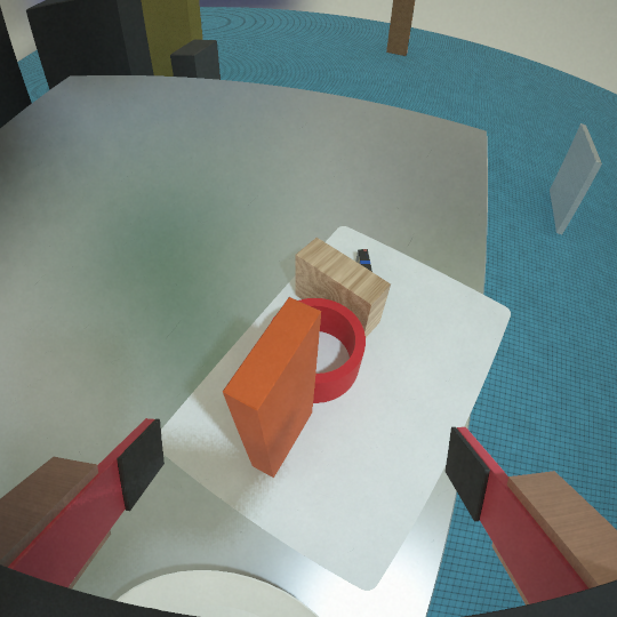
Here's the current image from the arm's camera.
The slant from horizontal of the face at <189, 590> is 32 deg.
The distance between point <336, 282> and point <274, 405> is 0.189m.
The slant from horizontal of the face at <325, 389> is 90 deg.
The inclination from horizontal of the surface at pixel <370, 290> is 0 deg.
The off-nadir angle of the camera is 35 deg.
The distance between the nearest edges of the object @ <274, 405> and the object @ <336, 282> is 0.099m.
